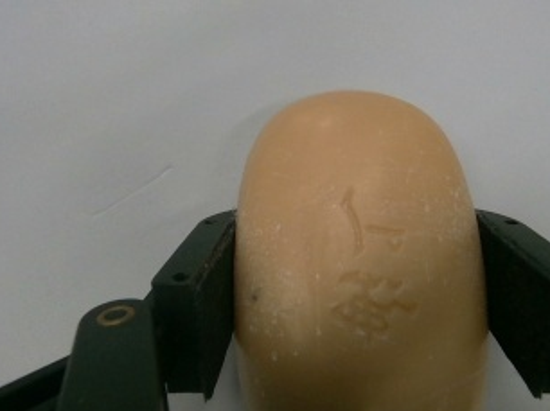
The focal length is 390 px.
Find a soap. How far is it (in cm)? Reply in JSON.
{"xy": [360, 295], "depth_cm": 6.9}
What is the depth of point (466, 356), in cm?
7.4
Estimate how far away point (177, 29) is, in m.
0.125
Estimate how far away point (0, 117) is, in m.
0.118
